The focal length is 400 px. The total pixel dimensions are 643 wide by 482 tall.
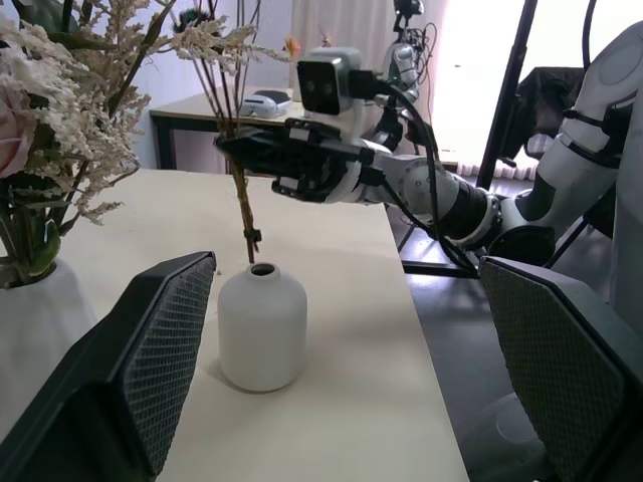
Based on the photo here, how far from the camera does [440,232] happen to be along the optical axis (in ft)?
1.35

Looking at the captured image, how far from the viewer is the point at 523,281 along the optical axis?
83mm

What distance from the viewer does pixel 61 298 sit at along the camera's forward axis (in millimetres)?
201

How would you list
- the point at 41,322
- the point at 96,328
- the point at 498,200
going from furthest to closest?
the point at 498,200
the point at 41,322
the point at 96,328

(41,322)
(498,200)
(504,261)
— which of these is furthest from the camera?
(498,200)

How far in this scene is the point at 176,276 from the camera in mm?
79

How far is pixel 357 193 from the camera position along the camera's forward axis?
378mm

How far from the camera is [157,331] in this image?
0.07 meters

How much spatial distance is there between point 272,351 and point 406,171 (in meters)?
0.21

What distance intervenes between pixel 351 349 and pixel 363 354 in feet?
0.04

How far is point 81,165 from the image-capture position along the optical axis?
158mm

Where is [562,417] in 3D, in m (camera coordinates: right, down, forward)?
(0.043, 0.031, 0.069)

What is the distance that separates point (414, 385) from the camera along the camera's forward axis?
344 mm

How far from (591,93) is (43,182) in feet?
1.34

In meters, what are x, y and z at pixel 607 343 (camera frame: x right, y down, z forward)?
(0.045, 0.016, 0.061)

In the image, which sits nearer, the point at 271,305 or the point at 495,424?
the point at 271,305

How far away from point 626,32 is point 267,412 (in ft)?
1.39

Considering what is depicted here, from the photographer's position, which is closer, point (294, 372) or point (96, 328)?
point (96, 328)

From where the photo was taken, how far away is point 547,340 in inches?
2.89

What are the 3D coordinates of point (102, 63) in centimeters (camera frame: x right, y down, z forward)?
(-8.3, -6.8, 14.8)

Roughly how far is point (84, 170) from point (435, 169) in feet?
0.96

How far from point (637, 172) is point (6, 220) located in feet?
1.29
